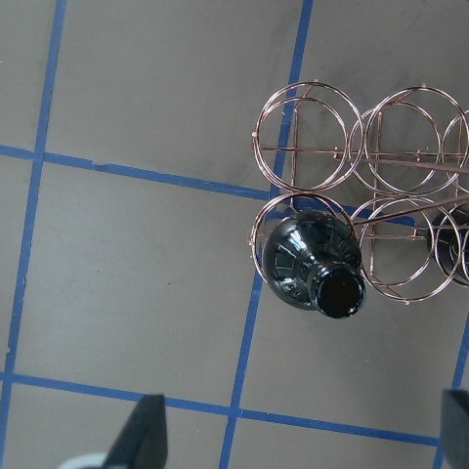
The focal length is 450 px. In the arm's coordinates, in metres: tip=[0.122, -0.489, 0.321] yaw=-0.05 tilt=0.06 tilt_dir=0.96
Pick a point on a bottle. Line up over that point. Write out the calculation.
Bottle: at (311, 251)
Spot straight below the gripper: (270, 276)
Error right in the picture ≈ 0.021 m
Error up in the picture ≈ 0.042 m
Picture right, in the arm's axes = (cos(yaw), sin(yaw)) = (cos(-0.05), sin(-0.05)) = (0.999, -0.050)
Picture up, in the arm's axes = (-sin(yaw), cos(yaw)) = (0.050, 0.999)
Move = error right * picture right + error up * picture up = 0.021 * (0.999, -0.050) + 0.042 * (0.050, 0.999) = (0.023, 0.041) m
Target = tip + move = (0.122, -0.489) + (0.023, 0.041) = (0.145, -0.448) m
Distance to move = sqrt(0.023^2 + 0.041^2) = 0.047 m
Lined up to begin with (within 0.02 m)? 0.047 >= 0.02, so no
